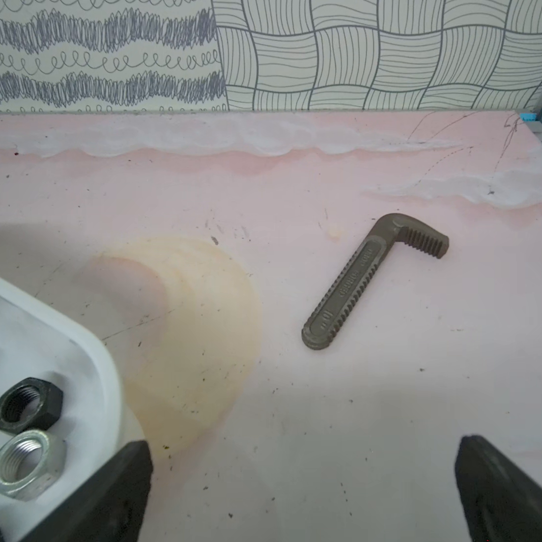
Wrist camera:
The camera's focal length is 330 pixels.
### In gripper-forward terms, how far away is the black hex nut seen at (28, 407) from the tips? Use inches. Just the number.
2.3

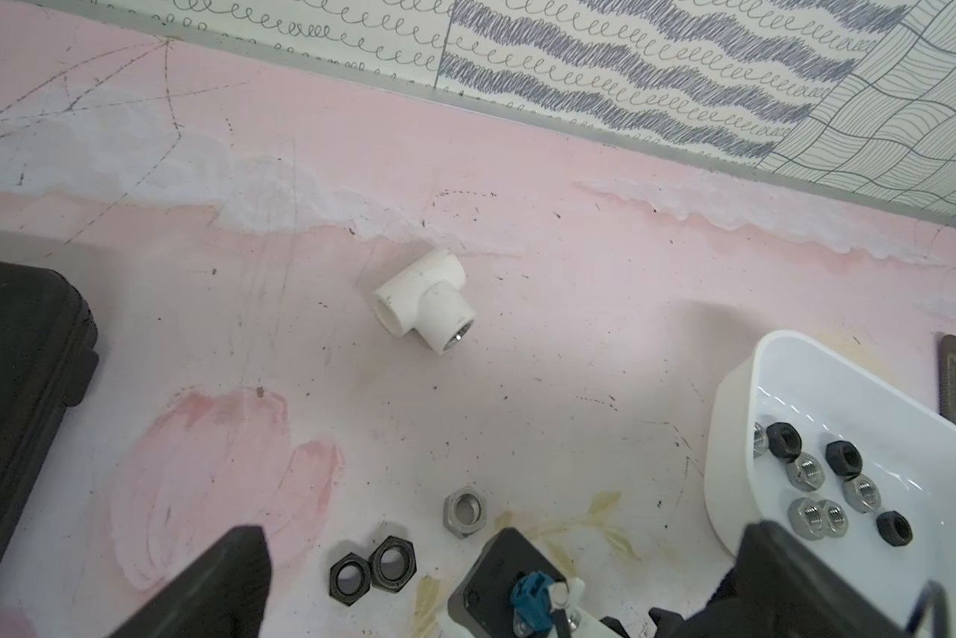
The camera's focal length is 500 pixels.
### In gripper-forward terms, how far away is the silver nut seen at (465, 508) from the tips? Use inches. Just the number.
5.7

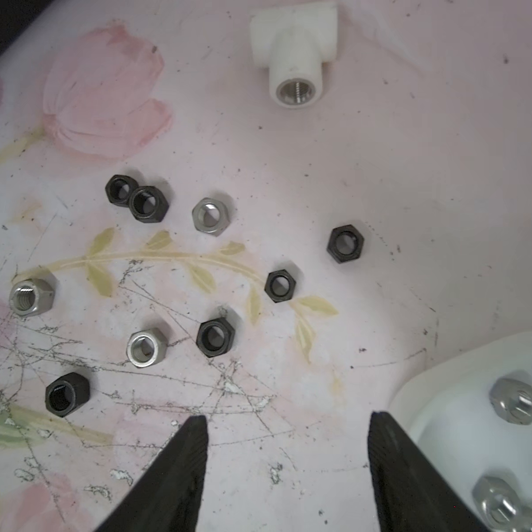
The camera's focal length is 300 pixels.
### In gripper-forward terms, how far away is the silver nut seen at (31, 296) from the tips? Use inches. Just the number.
5.1

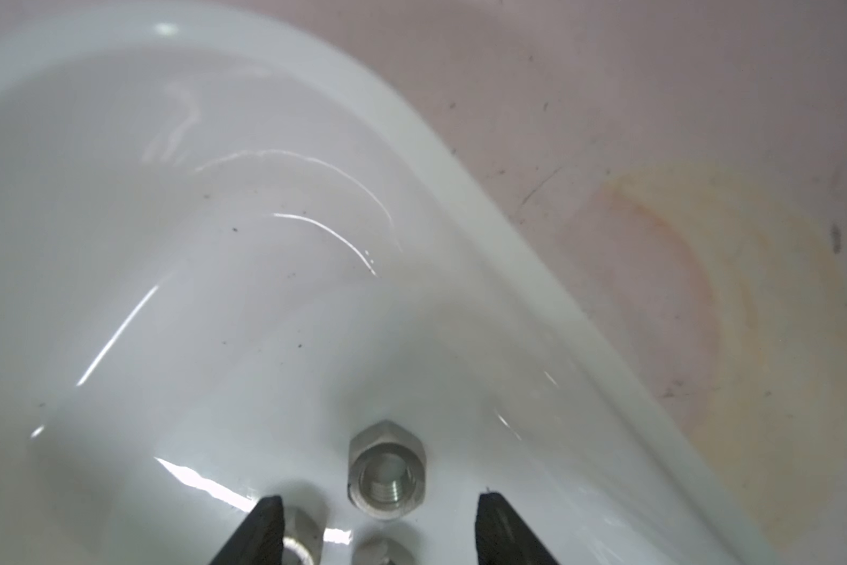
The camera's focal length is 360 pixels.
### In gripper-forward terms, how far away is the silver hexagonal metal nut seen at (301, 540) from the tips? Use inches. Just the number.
0.4

